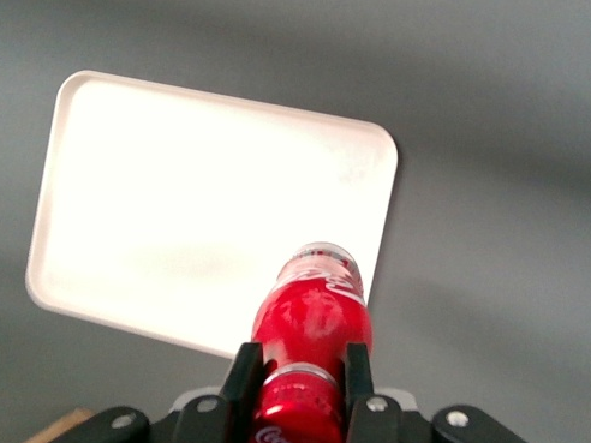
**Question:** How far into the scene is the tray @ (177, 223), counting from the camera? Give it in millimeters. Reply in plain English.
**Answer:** Maybe 496 mm.

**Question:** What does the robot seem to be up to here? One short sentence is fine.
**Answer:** The gripper seems to be picking up a bottle from a tray or placing it there.

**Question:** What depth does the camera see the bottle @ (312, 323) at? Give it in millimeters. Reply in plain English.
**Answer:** Its depth is about 155 mm.

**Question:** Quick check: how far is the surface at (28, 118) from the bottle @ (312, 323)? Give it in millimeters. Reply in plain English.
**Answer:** Close to 493 mm.

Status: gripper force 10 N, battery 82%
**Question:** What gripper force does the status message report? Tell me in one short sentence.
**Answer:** The reported gripper force is 10 N.

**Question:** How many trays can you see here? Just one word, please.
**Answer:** One

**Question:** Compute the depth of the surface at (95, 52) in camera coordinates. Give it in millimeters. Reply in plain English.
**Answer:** 504 mm, roughly.

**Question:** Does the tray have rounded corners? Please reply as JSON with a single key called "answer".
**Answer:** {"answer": "yes"}

